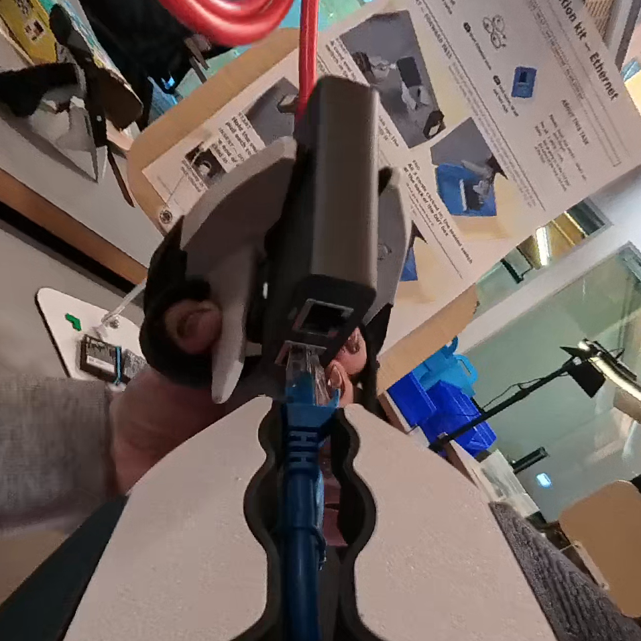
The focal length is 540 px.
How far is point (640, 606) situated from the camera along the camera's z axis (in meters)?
1.347

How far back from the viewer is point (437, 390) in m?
2.228

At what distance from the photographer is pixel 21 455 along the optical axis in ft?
0.700

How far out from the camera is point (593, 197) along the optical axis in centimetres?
421.3

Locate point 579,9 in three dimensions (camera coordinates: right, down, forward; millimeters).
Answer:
(231, -260, 567)

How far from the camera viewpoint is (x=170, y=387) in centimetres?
20.1

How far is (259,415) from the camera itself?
0.116 metres

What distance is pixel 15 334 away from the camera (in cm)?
50.2

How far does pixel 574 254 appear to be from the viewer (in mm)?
4116

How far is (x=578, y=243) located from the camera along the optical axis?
4151 mm
